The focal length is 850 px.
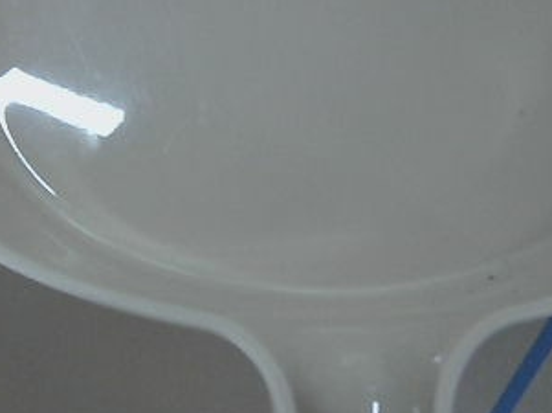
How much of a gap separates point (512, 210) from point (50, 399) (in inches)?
15.22

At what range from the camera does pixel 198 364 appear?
50.1 centimetres

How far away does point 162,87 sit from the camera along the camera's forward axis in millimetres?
216

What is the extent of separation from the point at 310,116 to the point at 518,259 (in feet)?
0.199

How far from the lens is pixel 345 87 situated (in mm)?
214

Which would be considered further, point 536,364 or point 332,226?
point 536,364

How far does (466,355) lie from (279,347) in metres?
0.033

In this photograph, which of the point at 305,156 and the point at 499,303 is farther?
the point at 305,156

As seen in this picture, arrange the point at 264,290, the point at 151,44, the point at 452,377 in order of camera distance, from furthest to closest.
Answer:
1. the point at 151,44
2. the point at 264,290
3. the point at 452,377

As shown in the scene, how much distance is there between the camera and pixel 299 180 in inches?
8.28

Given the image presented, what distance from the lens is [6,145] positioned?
0.694 feet

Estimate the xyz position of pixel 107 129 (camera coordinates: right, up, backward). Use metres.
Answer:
(-0.042, 0.019, -0.215)

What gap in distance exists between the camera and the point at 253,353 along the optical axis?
0.156 meters

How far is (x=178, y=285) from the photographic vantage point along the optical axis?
0.607 feet

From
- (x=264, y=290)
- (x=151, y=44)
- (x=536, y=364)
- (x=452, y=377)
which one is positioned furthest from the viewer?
(x=536, y=364)

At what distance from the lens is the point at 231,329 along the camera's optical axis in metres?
0.157

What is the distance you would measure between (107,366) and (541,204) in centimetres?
35.7

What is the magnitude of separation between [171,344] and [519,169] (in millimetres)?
327

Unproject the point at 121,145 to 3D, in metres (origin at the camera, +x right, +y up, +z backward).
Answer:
(-0.038, 0.015, -0.214)

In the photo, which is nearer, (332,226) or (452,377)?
(452,377)

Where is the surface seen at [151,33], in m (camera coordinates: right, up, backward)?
(-0.032, 0.044, -0.218)

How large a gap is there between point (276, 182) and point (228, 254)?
2.1 centimetres

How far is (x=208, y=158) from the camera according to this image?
0.696 feet
